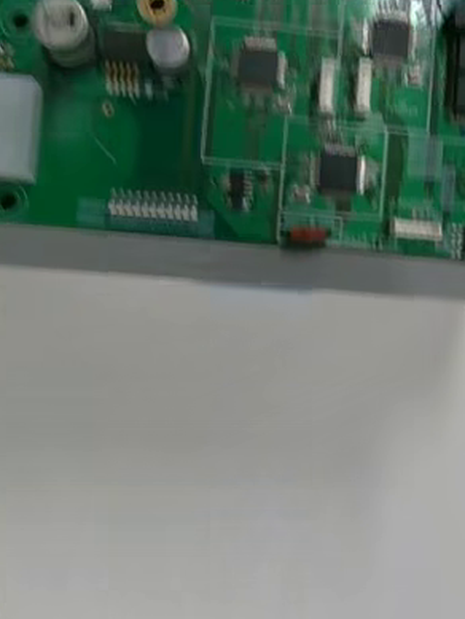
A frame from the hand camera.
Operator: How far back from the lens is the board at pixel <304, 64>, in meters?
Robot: 0.157 m.
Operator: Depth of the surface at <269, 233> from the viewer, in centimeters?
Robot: 15.9 cm.
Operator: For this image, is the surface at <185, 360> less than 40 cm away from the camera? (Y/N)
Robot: Y.
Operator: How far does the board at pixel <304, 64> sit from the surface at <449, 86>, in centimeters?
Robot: 3.9 cm.
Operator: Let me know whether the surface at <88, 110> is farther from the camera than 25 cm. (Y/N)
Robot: N.
